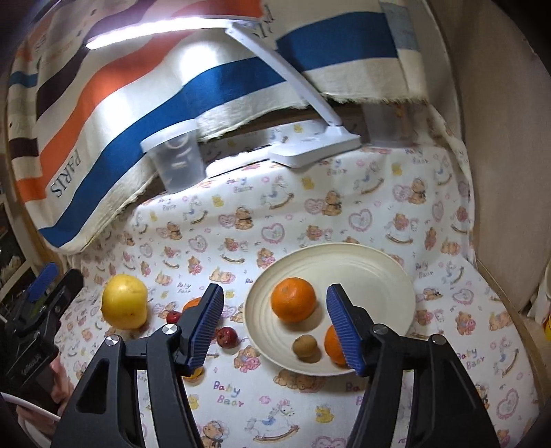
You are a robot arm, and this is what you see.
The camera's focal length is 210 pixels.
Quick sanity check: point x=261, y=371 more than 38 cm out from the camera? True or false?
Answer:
false
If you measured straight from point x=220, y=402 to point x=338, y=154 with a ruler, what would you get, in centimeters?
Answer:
about 33.2 cm
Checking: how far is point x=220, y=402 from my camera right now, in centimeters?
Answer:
about 15.3 cm
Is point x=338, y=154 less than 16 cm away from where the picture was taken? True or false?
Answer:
false
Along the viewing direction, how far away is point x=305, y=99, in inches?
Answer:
about 10.5 in
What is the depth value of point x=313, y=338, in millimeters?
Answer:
about 181 mm
